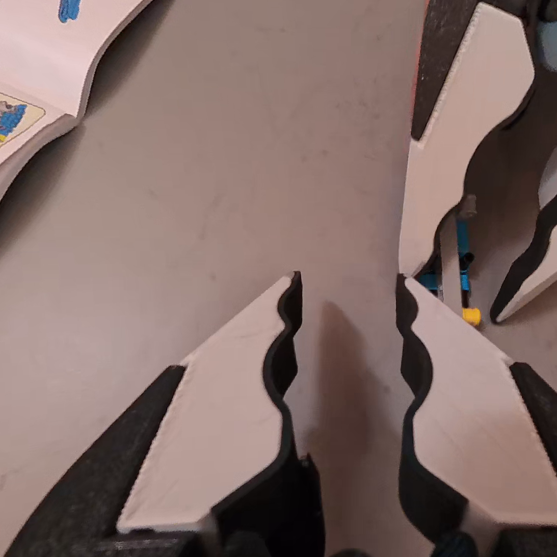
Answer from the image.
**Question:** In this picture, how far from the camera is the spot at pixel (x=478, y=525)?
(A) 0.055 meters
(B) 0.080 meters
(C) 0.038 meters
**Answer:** (A) 0.055 meters

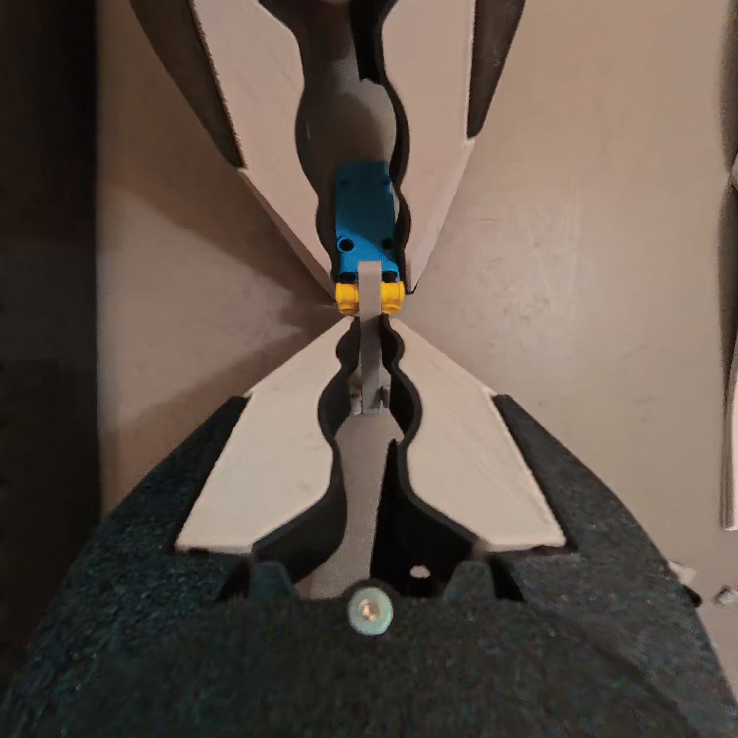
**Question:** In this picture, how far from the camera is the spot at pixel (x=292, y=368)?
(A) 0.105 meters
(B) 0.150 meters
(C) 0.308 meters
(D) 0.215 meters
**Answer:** (A) 0.105 meters

